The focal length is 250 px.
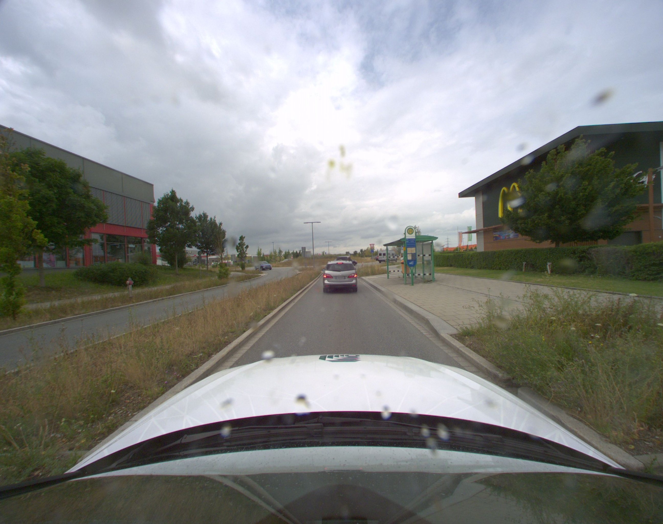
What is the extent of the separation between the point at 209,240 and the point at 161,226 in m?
7.30

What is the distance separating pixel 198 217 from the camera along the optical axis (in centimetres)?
3383

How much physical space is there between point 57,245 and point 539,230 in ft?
92.5

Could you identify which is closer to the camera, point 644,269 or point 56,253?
point 644,269

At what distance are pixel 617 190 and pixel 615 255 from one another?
10.0ft

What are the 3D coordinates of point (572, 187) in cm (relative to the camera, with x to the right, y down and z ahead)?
(1156, -354, 1216)

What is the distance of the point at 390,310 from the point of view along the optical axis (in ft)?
24.8

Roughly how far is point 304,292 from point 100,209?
14.4 m

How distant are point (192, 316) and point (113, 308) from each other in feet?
19.4

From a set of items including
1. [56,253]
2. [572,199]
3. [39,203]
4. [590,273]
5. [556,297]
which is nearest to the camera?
[556,297]

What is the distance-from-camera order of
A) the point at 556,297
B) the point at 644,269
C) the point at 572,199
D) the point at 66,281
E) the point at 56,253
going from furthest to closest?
the point at 66,281 → the point at 56,253 → the point at 572,199 → the point at 644,269 → the point at 556,297

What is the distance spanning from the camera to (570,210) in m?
11.7

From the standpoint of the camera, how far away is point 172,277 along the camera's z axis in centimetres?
2484

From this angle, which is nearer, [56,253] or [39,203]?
[39,203]

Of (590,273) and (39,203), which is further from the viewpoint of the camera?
(39,203)

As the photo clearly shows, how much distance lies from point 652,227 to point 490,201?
1240cm

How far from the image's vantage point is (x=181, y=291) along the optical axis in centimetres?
1512

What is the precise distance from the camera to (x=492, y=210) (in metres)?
27.8

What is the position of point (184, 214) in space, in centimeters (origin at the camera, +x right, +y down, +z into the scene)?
(-1682, -505, 2747)

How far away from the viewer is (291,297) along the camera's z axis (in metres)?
10.3

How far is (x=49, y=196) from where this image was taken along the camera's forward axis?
13247mm

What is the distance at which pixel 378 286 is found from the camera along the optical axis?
13.2 m

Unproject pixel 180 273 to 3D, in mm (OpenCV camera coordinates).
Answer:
(-17379, 1383, 27635)
